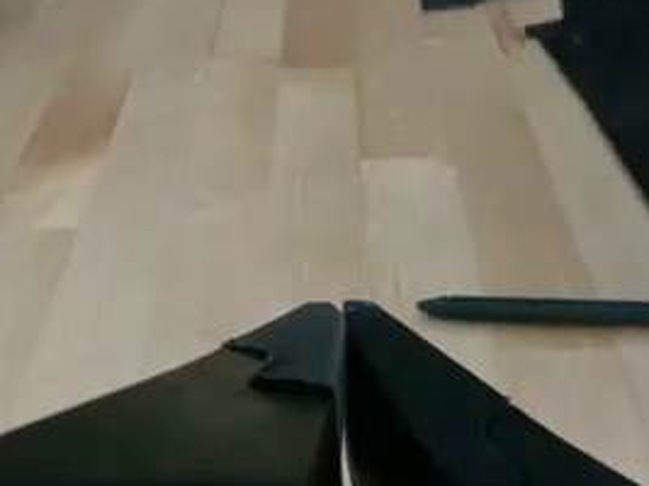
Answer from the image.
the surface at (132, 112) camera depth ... 459 millimetres
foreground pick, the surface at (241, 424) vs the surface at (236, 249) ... The surface at (241, 424)
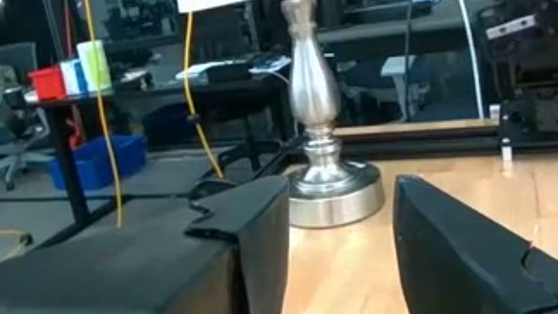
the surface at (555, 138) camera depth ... 697 millimetres
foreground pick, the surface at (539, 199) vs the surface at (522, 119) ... The surface at (539, 199)
